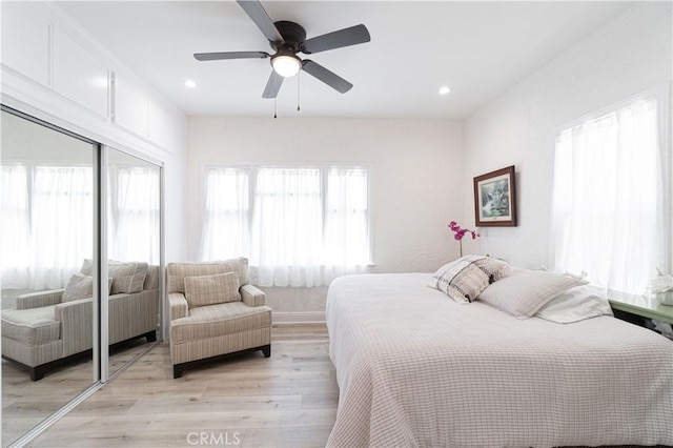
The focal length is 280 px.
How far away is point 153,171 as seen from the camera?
9.78 ft

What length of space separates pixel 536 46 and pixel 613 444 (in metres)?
2.60

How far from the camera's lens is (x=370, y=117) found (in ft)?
12.2

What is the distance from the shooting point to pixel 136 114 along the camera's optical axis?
2.63 meters

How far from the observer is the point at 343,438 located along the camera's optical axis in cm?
118

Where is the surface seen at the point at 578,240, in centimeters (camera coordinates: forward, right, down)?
(215, 188, 13)

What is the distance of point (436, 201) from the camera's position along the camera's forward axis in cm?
386

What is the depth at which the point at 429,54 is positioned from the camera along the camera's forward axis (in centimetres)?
229

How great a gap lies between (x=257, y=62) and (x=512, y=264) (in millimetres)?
3161

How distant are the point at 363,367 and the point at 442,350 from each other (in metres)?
0.37

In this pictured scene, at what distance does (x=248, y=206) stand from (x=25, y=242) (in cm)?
215

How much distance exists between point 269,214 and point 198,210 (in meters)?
0.96

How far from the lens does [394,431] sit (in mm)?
1121

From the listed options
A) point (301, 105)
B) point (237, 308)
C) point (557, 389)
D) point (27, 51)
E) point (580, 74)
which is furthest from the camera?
point (301, 105)

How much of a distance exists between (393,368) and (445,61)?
8.10ft

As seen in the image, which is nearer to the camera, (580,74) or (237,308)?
(580,74)

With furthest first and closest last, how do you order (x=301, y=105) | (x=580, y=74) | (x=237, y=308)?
(x=301, y=105) > (x=237, y=308) > (x=580, y=74)

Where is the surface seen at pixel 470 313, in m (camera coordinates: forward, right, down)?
(1.76, 0.85, 0.57)

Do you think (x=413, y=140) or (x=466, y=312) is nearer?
(x=466, y=312)

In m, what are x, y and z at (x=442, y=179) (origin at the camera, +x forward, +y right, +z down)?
(3.86, 1.47, -0.62)

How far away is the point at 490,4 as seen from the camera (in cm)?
176

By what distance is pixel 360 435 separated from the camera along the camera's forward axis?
118cm

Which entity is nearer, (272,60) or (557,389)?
(557,389)
